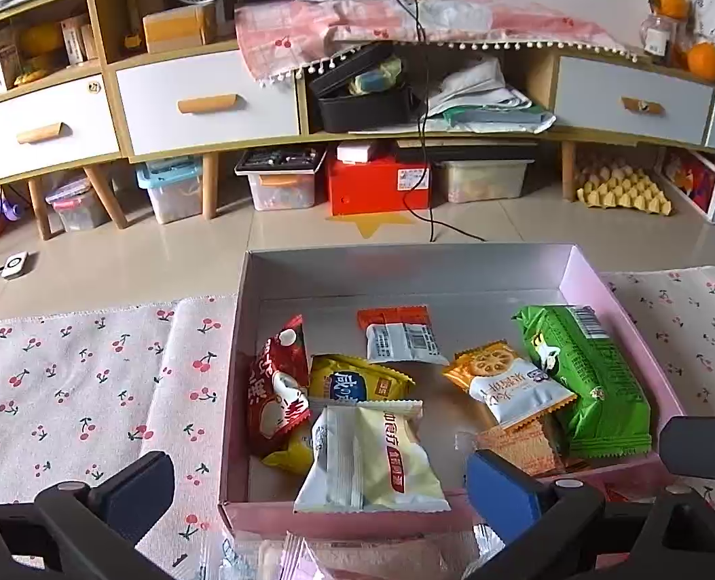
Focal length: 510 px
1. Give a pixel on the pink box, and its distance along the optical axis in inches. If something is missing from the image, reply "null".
x=413, y=272, 14.6 inches
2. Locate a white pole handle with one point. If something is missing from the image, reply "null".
null
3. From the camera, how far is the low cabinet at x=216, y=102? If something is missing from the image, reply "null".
Its depth is about 36.8 inches.
